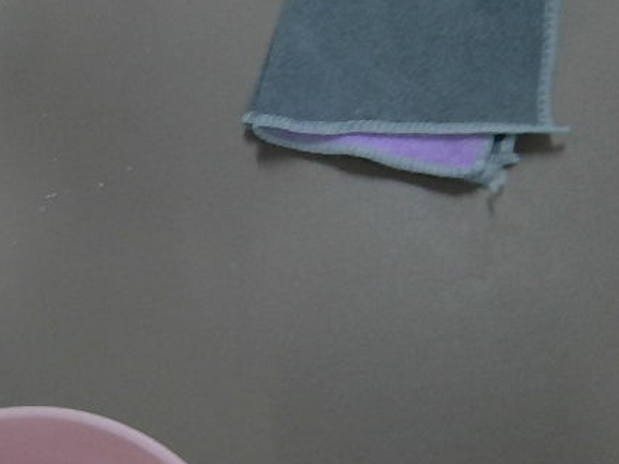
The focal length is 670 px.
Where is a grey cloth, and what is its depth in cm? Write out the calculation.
Pixel: (410, 62)
Edges: (253, 93), (550, 93)
Size in pixels = 550 − 253 = 297 px
True size ≈ 13.1 cm
Depth = focal length × true size / size in pixels = 670 × 13.1 / 297 = 29.6 cm
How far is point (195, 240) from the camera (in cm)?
31.8
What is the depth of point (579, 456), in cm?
25.3
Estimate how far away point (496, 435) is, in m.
0.262
